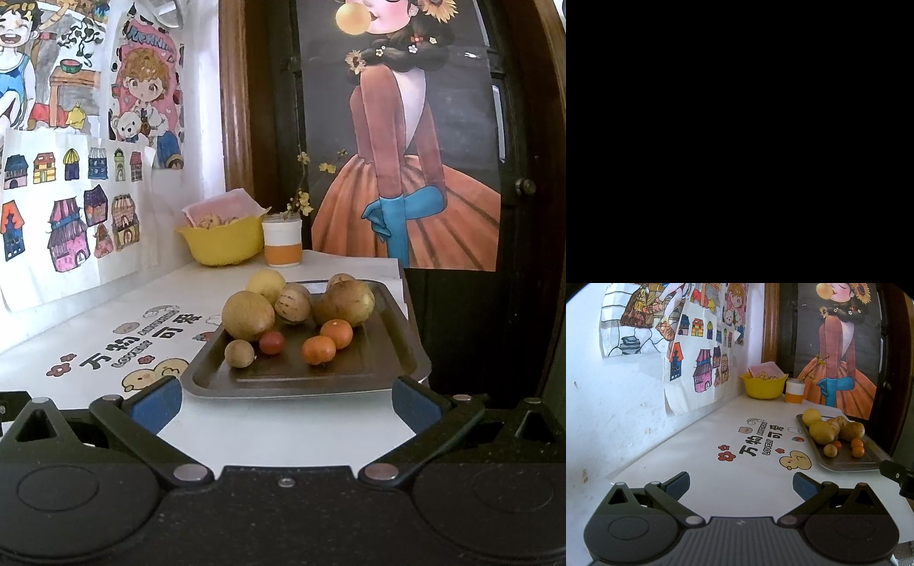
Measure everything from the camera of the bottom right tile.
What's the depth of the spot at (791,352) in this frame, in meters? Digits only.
0.867
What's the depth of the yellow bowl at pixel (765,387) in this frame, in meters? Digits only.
0.616
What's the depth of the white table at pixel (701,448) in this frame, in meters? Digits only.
0.293
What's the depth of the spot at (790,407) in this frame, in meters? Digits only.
0.599
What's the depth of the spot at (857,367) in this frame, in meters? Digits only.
0.758
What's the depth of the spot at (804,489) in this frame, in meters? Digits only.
0.112
